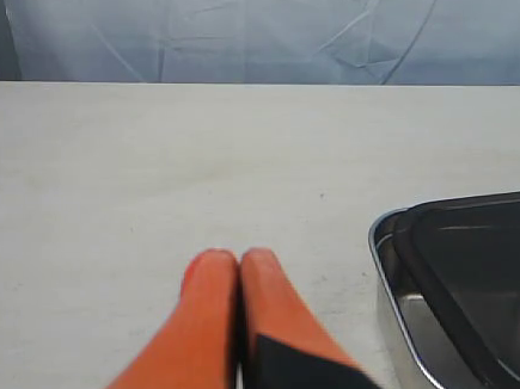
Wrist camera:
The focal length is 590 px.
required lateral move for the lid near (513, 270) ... Right.
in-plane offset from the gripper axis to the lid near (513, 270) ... Right by 7.2 inches, down by 5.7 inches.
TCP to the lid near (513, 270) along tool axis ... 9.2 inches.
